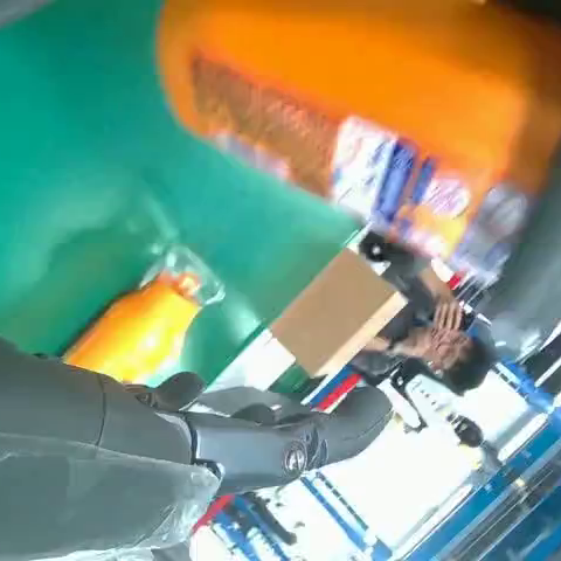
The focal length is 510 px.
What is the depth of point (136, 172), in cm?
33.5
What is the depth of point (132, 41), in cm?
25.6
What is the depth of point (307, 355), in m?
0.894
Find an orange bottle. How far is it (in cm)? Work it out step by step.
Location: (130, 345)
Opposite edges: (121, 299), (178, 356)
Apparent span = sqrt((178 - 121)**2 + (356 - 299)**2) = 81 px
Actual span ~ 7.0 cm
Distance = focal length * actual span / apparent span = 510 * 7.0 / 81 = 44.1 cm
